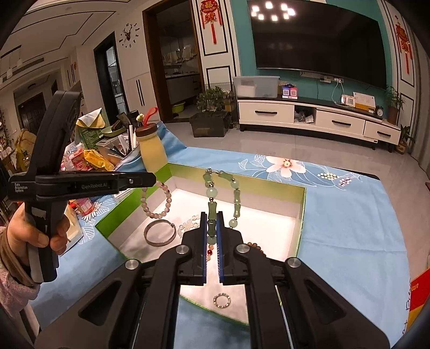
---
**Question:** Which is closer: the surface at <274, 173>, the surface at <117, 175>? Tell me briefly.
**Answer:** Closer: the surface at <117, 175>

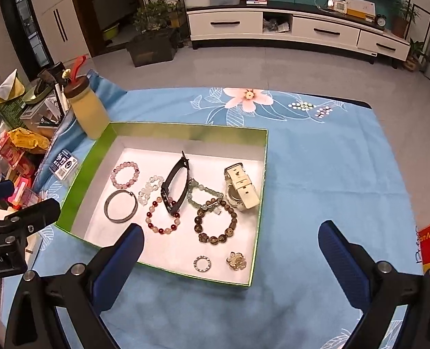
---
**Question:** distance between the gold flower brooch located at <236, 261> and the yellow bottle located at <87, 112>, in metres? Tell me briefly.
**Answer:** ~0.40 metres

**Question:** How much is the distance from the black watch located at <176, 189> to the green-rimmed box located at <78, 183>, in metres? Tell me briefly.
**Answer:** Straight line: 0.16 metres.

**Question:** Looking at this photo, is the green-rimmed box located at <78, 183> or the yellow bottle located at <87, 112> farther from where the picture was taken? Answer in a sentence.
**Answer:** The farther one is the yellow bottle.

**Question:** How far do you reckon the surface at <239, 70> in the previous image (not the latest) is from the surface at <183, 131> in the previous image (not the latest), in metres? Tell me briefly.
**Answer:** Roughly 1.07 metres in a straight line.

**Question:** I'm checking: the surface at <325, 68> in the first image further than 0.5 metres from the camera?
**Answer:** yes

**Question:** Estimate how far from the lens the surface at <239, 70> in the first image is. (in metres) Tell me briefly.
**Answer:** Looks like 1.67 metres.

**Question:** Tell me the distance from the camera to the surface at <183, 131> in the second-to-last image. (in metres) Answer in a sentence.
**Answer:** It's 2.12 metres away.

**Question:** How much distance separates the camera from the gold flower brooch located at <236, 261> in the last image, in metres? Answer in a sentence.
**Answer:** The camera is 0.24 metres from the gold flower brooch located at <236, 261> in the last image.

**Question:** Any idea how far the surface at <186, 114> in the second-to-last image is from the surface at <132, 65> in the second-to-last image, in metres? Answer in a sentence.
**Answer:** I'd say 1.37 metres.

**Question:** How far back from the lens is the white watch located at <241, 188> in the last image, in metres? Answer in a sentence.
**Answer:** It's roughly 0.25 metres from the lens.

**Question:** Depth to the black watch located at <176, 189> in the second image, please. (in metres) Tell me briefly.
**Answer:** 0.33 metres or so.

